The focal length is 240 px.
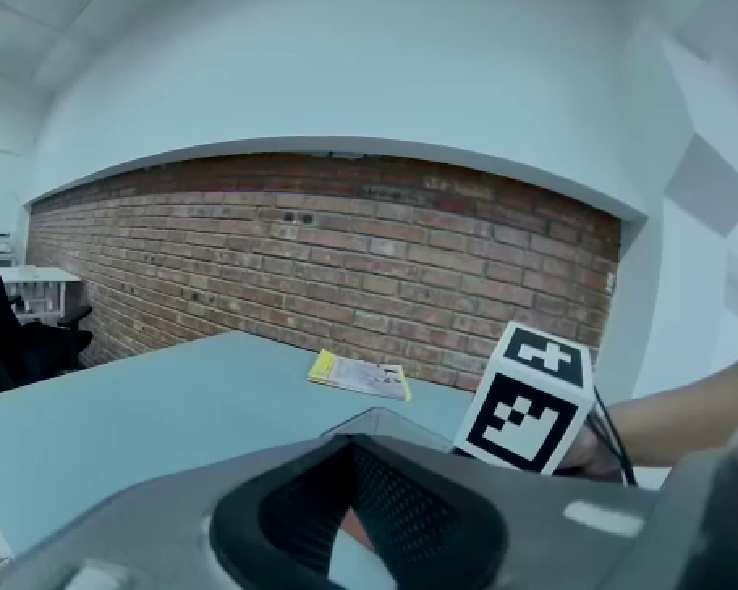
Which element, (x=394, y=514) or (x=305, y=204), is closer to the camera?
(x=394, y=514)

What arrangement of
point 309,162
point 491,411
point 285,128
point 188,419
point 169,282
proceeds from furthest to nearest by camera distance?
1. point 169,282
2. point 309,162
3. point 285,128
4. point 188,419
5. point 491,411

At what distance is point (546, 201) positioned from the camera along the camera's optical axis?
2.222 ft

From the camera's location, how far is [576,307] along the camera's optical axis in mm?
667

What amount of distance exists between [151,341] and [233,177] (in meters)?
0.877

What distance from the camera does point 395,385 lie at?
24.24 inches

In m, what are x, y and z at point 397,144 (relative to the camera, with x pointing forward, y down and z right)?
(0.640, -0.424, 0.082)

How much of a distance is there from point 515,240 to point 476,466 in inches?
30.89

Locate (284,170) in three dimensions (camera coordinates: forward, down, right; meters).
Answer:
(0.807, -0.452, -0.297)

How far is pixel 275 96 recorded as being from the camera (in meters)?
0.666

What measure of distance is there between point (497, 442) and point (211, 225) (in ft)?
3.559

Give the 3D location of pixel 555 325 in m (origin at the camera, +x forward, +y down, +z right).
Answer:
(0.679, 0.087, 0.597)

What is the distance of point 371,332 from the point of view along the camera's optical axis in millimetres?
769

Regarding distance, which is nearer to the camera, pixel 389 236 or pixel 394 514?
pixel 394 514

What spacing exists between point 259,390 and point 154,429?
0.748 ft

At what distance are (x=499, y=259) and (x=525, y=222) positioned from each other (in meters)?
0.149

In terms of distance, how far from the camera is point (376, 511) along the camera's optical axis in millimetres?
77

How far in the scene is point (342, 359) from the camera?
2.366ft

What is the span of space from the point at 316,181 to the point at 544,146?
700mm

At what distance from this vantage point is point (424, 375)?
2.440ft

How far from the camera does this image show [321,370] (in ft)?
2.001

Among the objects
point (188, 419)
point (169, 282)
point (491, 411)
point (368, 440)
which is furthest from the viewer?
point (169, 282)

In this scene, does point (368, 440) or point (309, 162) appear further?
point (309, 162)
